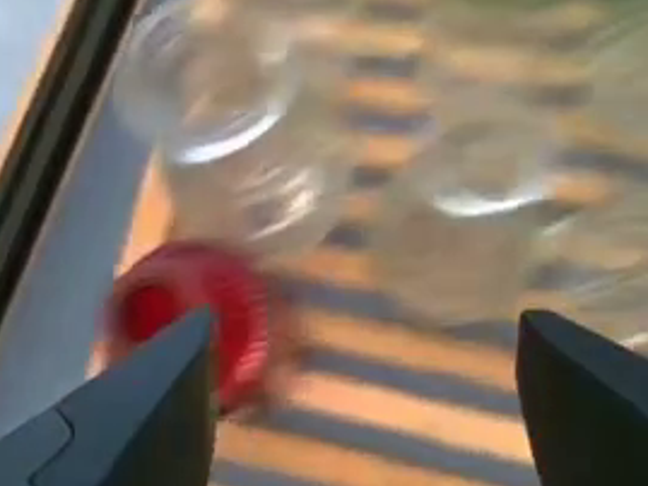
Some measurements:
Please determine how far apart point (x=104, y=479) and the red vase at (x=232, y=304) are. 9.0 in.
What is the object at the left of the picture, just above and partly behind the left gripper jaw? It is a round, red, ribbed container that looks like a glass or small vase.
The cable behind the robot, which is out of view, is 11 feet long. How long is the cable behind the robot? The cable behind the robot is 11 feet long.
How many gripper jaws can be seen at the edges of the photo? There are two gripper jaws.
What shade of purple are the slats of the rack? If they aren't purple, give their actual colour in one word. Orange
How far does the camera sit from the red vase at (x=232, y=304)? 11.4 in.
